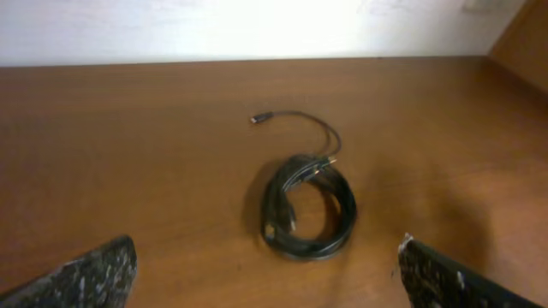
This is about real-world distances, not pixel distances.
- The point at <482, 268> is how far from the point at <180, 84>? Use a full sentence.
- The Euclidean distance from the point at <180, 84> to the point at <482, 268> measures 56.3 cm.
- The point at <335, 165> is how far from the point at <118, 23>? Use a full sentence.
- The Euclidean distance from the point at <118, 23> to the point at <335, 165> measures 46.7 cm.
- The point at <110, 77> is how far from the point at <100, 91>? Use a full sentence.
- The Euclidean distance from the point at <100, 91> to the point at <110, 77> measures 4.6 cm.
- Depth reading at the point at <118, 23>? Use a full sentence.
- The camera sees the point at <118, 23> at a depth of 50.6 cm.
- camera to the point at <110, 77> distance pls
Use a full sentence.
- Seen from the camera, the point at <110, 77> lies at a depth of 51.5 cm.
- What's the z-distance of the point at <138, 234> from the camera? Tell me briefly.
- The point at <138, 234> is at a depth of 31.9 cm.
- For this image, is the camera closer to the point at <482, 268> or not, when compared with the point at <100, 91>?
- yes
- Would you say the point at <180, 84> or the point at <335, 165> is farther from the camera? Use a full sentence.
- Between the point at <180, 84> and the point at <335, 165>, the greater distance from the camera belongs to the point at <180, 84>.
